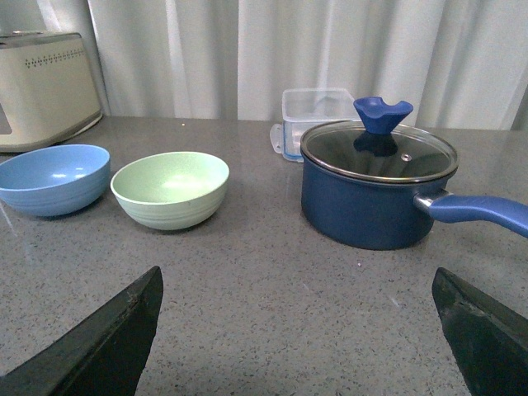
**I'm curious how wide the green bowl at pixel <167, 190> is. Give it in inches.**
Side to side, the width of the green bowl at pixel <167, 190> is about 4.8 inches.

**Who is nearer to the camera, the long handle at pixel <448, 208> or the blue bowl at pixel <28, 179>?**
Of the two, the long handle at pixel <448, 208> and the blue bowl at pixel <28, 179>, the one nearest the camera is the long handle.

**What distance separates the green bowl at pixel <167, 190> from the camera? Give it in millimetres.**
The green bowl at pixel <167, 190> has a depth from the camera of 429 millimetres.

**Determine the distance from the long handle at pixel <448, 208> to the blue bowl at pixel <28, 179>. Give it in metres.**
The distance separating the long handle at pixel <448, 208> and the blue bowl at pixel <28, 179> is roughly 0.487 metres.

